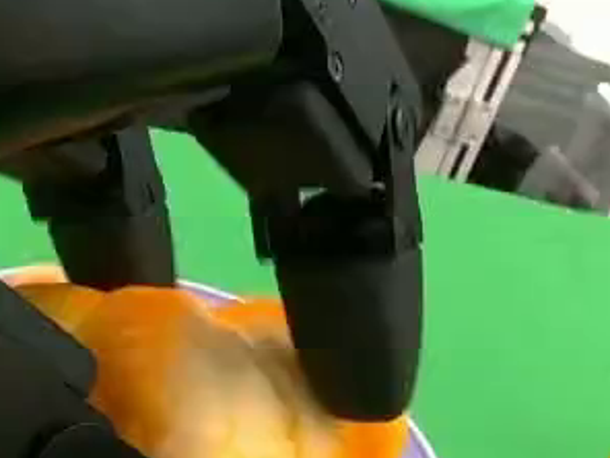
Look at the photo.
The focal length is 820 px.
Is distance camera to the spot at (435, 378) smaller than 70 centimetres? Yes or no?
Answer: yes
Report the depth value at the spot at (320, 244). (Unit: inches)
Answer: I'd estimate 5.2 inches.
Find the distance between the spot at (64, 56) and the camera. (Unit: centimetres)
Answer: Close to 6.9 centimetres.
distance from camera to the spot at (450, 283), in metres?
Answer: Roughly 0.450 metres.
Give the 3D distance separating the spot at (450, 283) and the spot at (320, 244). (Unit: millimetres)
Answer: Best guess: 328 millimetres.
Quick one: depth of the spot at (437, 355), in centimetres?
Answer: Its depth is about 38.1 centimetres.
